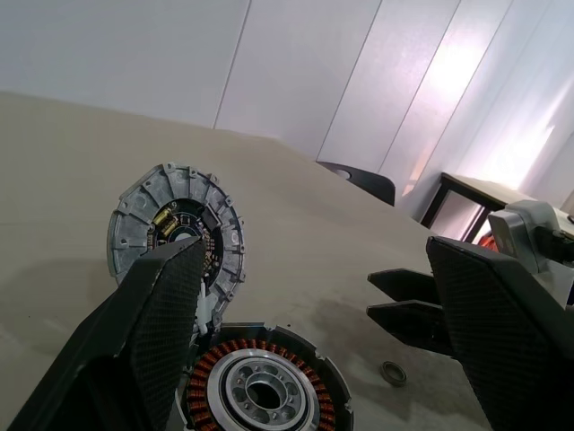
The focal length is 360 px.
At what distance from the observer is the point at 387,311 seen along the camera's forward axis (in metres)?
0.23

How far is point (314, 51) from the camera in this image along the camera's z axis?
85.9cm

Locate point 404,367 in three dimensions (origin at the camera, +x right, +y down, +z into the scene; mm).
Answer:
(89, 119, 275)

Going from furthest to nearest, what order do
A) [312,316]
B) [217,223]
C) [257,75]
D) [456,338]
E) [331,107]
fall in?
[331,107] > [257,75] > [312,316] > [217,223] > [456,338]

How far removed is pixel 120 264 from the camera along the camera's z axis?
0.513 ft

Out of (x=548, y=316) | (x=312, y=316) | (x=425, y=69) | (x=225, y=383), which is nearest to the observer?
(x=548, y=316)

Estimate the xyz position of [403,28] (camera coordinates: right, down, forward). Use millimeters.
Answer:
(326, -550, 1010)

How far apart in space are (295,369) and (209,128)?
0.65 metres

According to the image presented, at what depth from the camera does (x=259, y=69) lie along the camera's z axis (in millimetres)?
786

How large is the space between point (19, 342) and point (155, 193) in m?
0.10

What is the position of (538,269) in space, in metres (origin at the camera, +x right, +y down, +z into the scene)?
(0.158, 0.034, 0.221)

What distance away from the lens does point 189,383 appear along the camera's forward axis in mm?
167

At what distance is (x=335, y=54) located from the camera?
0.90 m

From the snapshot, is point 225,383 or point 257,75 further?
point 257,75

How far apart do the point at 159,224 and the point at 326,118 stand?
86.9 cm

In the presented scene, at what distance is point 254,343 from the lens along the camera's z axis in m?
0.20

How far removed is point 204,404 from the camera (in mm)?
159

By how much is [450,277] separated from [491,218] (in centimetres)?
18.9

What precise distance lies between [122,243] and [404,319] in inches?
6.80

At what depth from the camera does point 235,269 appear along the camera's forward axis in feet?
0.72

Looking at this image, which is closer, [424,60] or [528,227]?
[528,227]

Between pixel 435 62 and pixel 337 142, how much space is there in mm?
480

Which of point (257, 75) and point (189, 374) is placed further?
point (257, 75)
